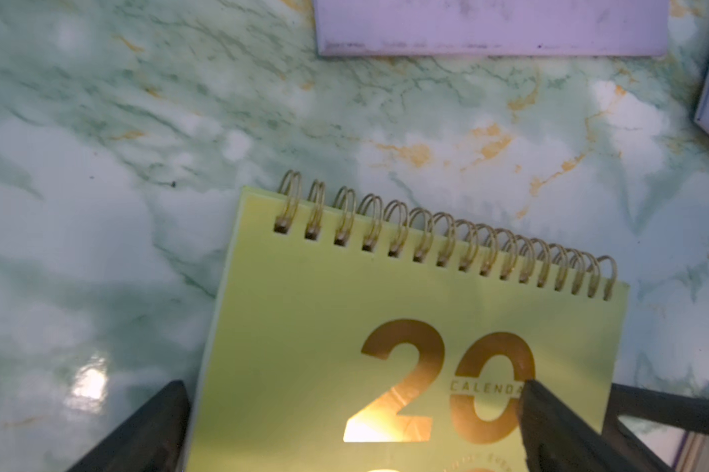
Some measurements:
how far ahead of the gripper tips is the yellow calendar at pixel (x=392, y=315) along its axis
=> I'd say 19mm.
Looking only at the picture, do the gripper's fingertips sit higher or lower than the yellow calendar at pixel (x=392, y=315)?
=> The gripper's fingertips are lower in the picture.
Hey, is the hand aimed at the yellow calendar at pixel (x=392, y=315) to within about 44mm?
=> yes
